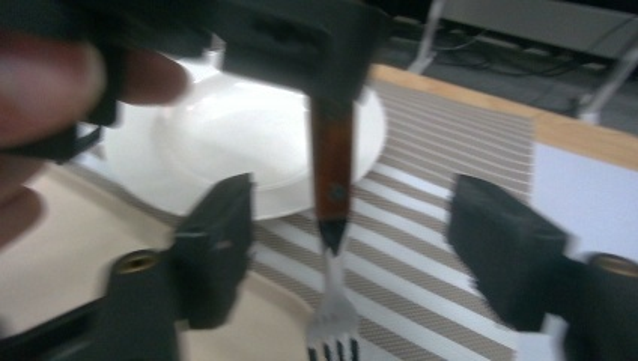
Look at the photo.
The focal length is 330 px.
Could you estimate how far the fork seen at (333, 187) is from the camera (centimetres)? -> 11
How far does the striped mat seen at (420, 248) lie from the point of view of this shot (centimetres)? -> 22
If you measured from the camera, how much farther would the surface at (610, 218) be than the surface at (193, 345) (centimetres)? -> 7
depth of the surface at (247, 56)
Report lengths in centimetres. -> 7
I'm wondering how far the surface at (143, 151) is from the fork seen at (333, 187). Report lengths in centimetres. -> 18
